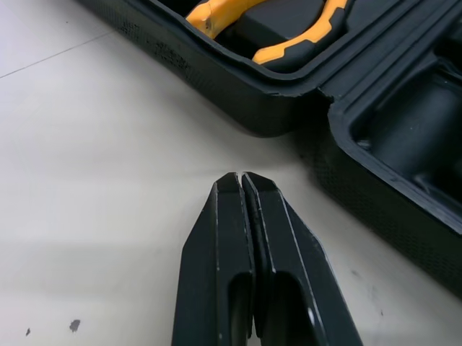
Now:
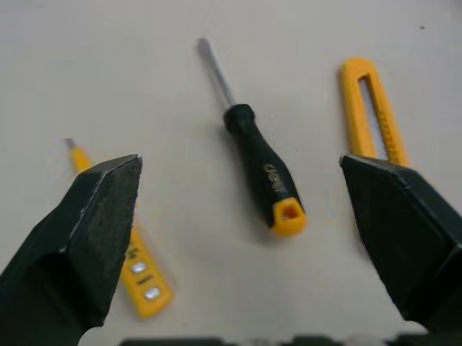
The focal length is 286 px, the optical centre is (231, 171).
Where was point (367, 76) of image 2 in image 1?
out of view
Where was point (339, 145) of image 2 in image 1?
out of view
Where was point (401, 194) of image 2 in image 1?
on the gripper
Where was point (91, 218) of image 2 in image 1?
on the gripper
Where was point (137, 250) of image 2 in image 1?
out of view
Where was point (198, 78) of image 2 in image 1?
out of view
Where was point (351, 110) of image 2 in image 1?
out of view
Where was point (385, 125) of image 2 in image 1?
out of view
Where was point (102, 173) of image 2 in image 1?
on the gripper
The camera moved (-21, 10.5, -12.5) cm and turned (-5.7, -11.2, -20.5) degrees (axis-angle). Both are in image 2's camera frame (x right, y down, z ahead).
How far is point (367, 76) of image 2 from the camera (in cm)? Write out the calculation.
Match in image 1: out of view, so can't triangulate
Depth by eye ~ 22.7 cm
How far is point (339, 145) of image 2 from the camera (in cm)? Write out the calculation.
Match in image 1: out of view, so can't triangulate
Depth by eye ~ 20.0 cm
